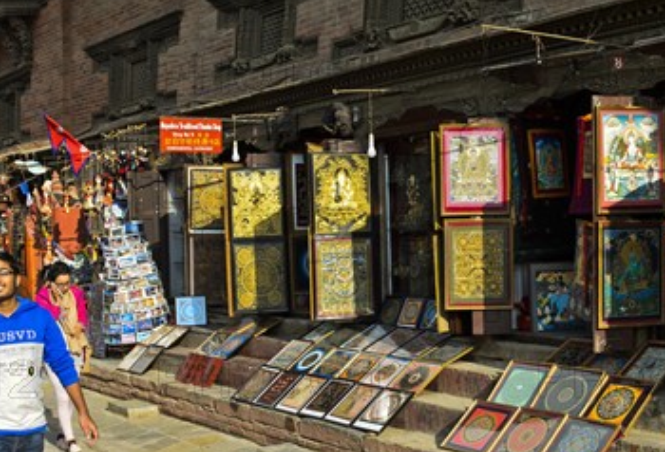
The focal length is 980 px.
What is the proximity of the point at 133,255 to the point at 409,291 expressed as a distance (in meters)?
4.95

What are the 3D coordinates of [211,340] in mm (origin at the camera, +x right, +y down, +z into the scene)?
(-1609, 1534, 13012)

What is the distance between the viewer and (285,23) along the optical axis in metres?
13.5

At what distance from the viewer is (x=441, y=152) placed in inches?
374

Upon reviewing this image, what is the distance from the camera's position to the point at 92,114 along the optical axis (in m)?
18.6

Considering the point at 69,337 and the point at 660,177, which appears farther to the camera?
the point at 69,337

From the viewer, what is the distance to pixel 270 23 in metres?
14.1

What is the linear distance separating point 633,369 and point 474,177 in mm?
2528

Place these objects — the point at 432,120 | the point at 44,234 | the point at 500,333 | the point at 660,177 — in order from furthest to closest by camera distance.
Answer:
the point at 44,234, the point at 432,120, the point at 500,333, the point at 660,177

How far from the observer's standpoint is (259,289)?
12.6m

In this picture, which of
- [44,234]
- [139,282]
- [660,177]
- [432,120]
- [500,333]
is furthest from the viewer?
[44,234]

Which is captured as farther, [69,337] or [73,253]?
[73,253]

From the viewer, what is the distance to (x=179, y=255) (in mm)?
15632

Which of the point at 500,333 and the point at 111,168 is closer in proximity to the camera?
the point at 500,333

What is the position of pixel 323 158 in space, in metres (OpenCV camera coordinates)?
(-0.10, -0.77, 11.25)

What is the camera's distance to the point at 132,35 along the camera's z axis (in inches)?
677

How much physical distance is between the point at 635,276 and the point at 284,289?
18.8 ft

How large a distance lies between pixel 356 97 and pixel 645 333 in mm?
5010

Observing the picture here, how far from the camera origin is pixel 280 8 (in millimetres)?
13968

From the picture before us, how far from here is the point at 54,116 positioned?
19.7 m

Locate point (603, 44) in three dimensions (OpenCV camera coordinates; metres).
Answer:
(2.28, -1.53, 8.34)

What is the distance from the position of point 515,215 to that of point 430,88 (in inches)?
71.1

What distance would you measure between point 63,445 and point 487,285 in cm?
492
